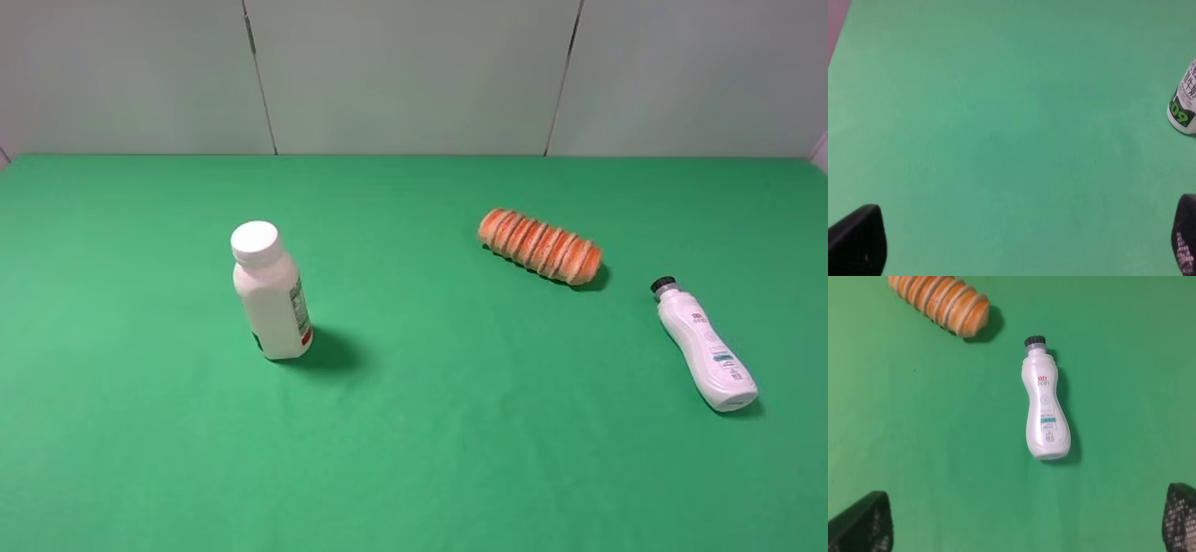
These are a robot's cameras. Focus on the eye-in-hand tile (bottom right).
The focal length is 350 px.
What's the camera depth reading for the roll at pixel x=940, y=301?
Answer: about 0.417 m
What's the camera depth reading for point x=869, y=403?
Answer: about 0.427 m
What's the camera depth reading for point x=887, y=297?
Answer: about 0.475 m
